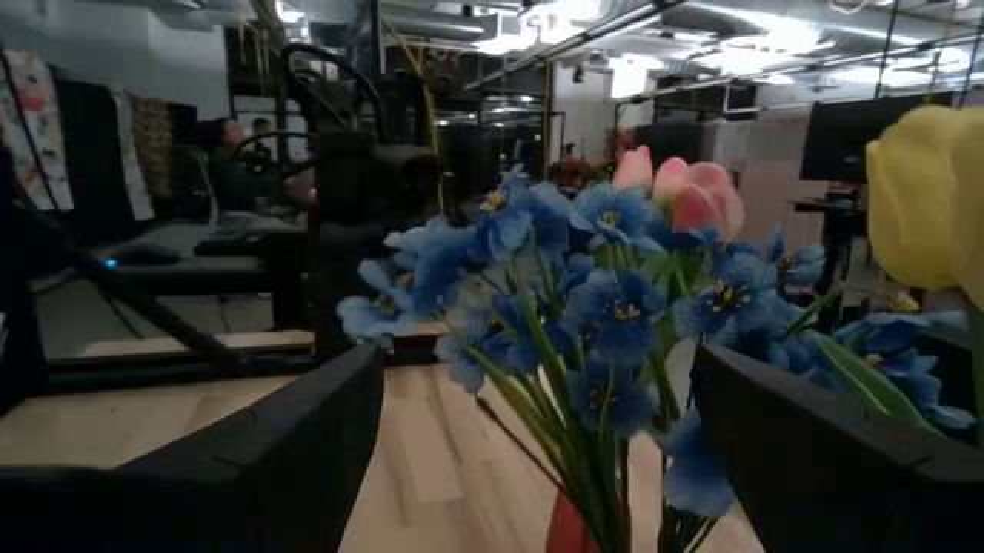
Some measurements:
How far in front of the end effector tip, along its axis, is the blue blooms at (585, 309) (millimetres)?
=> 63
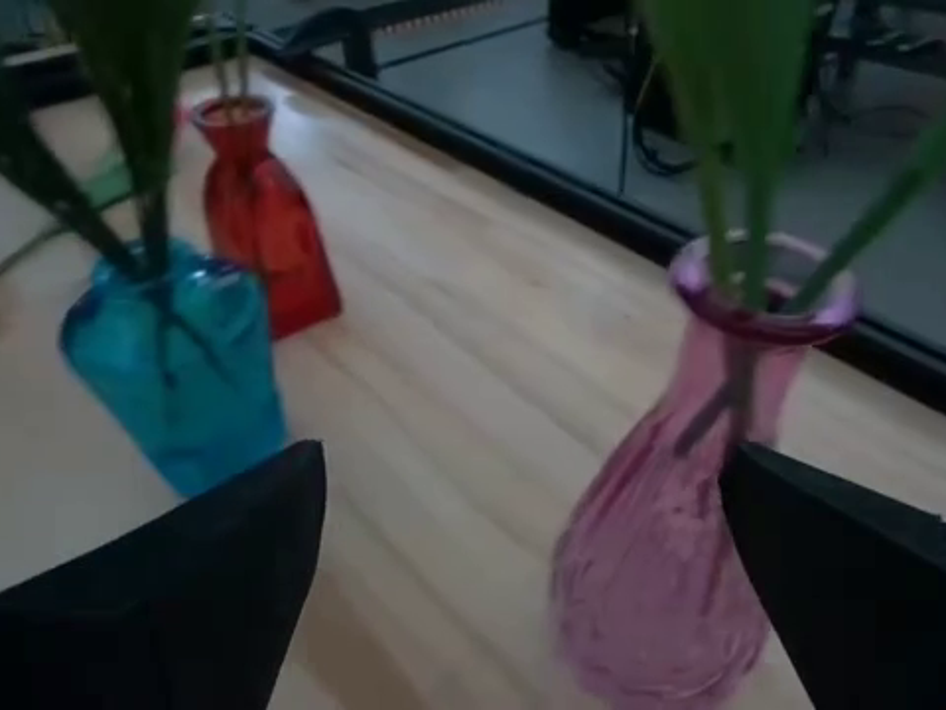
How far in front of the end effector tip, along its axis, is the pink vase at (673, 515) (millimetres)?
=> 33
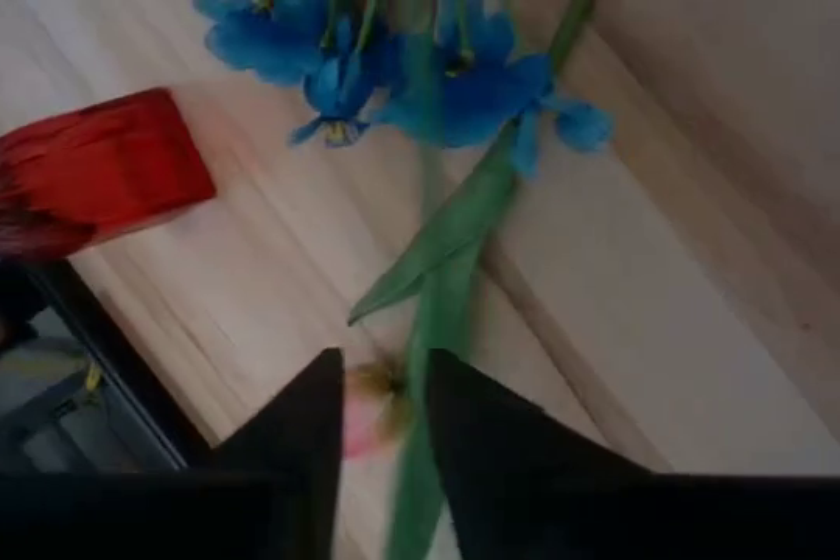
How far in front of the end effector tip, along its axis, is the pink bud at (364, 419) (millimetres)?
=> 101
